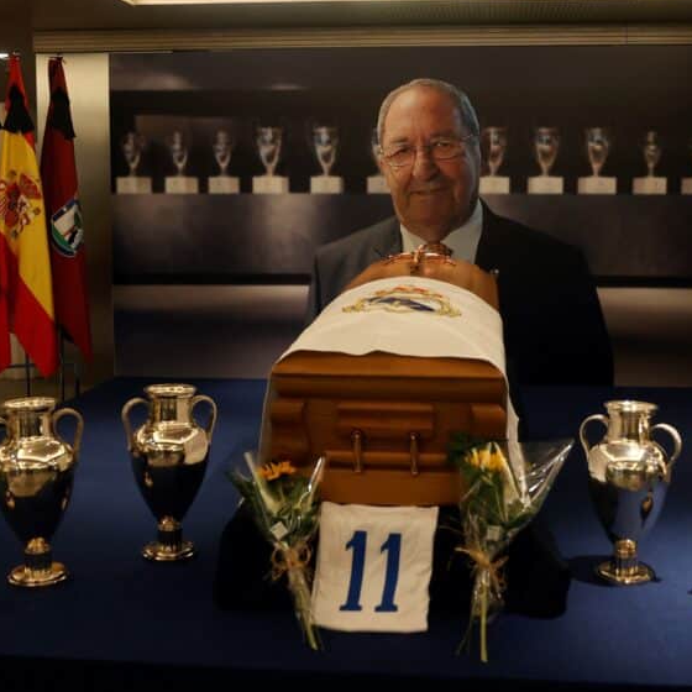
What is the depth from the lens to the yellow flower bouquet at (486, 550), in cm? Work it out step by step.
Edges: (568, 440), (480, 661)
Physical span across the view ≈ 40.5 cm
Span in pixels = sqrt((568 - 480)^2 + (661 - 440)^2) = 238 px
Focal length ≈ 1020 px
Depth = focal length * physical span / span in pixels = 1020 * 40.5 / 238 = 173.6 cm
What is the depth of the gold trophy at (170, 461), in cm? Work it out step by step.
Edges: (168, 382), (168, 561)
Physical span across the view ≈ 38.3 cm
Span in pixels = 561 - 382 = 179 px
Depth = focal length * physical span / span in pixels = 1020 * 38.3 / 179 = 218.2 cm
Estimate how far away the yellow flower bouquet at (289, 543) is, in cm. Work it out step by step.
Edges: (318, 458), (313, 649)
Physical span across the view ≈ 33.2 cm
Span in pixels = sqrt((318 - 313)^2 + (649 - 458)^2) = 191 px
Depth = focal length * physical span / span in pixels = 1020 * 33.2 / 191 = 177.3 cm
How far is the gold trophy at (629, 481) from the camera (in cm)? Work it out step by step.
Edges: (629, 400), (629, 585)
Physical span across the view ≈ 37.3 cm
Span in pixels = 585 - 400 = 185 px
Depth = focal length * physical span / span in pixels = 1020 * 37.3 / 185 = 205.7 cm
